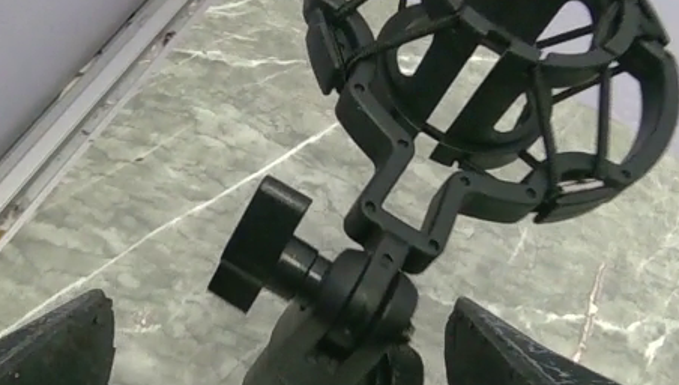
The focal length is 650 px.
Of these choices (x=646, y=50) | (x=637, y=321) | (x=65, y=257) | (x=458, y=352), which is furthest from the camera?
(x=637, y=321)

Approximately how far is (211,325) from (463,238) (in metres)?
0.151

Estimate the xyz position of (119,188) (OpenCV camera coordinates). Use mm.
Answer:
(-110, -2, 317)

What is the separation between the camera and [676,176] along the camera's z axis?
0.448 m

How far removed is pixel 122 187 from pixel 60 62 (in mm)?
92

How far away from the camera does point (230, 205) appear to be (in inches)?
13.08

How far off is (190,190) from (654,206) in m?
0.296

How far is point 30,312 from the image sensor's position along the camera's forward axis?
0.274 metres

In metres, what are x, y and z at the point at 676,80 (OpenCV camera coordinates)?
(0.084, -0.028, 0.168)

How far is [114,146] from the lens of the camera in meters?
0.328

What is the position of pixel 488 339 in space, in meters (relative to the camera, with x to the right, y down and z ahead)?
(0.027, 0.027, 0.117)

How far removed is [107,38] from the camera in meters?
0.381

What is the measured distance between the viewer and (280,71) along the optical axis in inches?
15.25

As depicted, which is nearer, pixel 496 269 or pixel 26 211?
pixel 26 211

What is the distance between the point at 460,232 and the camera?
36.8 centimetres

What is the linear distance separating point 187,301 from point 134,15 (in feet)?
0.633

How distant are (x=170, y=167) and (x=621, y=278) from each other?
0.268 m

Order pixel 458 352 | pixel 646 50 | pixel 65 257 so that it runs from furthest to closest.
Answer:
pixel 65 257, pixel 646 50, pixel 458 352

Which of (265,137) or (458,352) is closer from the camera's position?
(458,352)

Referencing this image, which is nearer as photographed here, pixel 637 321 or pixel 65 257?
pixel 65 257

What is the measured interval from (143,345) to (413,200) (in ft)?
0.553

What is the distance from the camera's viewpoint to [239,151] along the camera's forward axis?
0.350 m

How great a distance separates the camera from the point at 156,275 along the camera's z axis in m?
0.301
